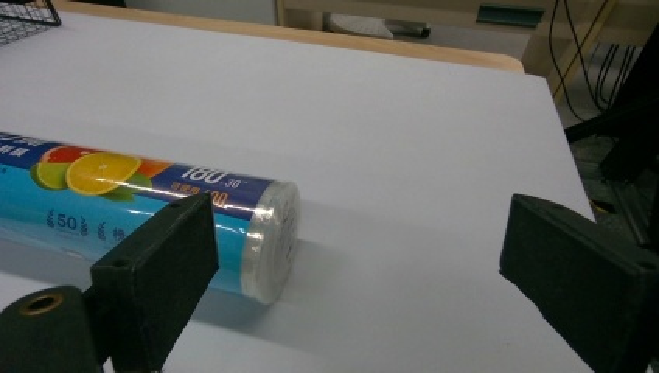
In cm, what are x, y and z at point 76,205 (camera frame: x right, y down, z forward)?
(-11.0, 0.8, 14.6)

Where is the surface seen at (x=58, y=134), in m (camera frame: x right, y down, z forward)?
(-0.218, -0.043, 0.270)

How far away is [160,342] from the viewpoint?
0.216 feet

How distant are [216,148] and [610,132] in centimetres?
120.9

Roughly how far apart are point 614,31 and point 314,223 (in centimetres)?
137.4

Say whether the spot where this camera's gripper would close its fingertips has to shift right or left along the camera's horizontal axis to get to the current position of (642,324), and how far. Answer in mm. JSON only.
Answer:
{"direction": "right", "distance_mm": 47}

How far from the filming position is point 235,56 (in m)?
0.378

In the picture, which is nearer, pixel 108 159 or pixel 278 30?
pixel 108 159

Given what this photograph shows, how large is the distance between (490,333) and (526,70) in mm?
1667

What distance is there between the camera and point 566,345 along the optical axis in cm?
15.5

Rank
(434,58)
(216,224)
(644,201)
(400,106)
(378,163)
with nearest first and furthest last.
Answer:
(216,224), (378,163), (400,106), (434,58), (644,201)

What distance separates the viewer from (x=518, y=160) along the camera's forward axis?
0.251m

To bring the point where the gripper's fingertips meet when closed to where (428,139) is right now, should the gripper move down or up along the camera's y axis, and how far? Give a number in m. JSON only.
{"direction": "up", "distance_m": 0.047}

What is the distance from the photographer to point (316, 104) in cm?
30.5

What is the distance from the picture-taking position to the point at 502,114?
0.972 feet

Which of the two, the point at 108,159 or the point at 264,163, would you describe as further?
the point at 264,163

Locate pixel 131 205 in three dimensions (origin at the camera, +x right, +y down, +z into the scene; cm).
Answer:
(-8.4, 0.8, 14.3)

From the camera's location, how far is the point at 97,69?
13.96 inches

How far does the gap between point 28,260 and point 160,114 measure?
0.150 metres

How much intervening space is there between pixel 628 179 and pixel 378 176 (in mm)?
1226

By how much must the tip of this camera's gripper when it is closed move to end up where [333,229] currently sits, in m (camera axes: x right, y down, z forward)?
(-0.006, 0.017, 0.090)

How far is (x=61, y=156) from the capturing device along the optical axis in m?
0.160

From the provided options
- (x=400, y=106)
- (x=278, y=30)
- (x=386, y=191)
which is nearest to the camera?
(x=386, y=191)

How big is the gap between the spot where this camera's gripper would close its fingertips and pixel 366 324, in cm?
7.6

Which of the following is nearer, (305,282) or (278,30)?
(305,282)

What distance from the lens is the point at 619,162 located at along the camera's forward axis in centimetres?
103.7
